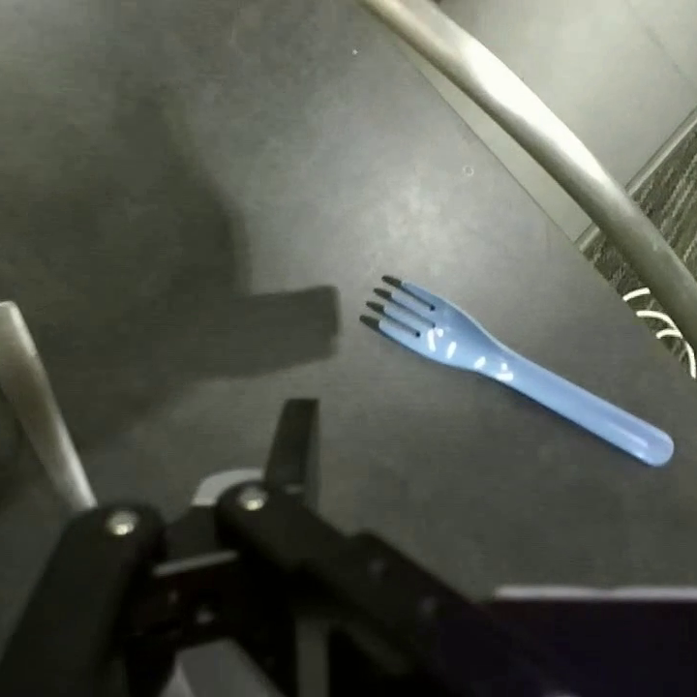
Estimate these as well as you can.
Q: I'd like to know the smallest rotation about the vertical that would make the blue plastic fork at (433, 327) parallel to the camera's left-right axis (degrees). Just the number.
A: 27
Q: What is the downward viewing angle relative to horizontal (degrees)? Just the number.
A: 75
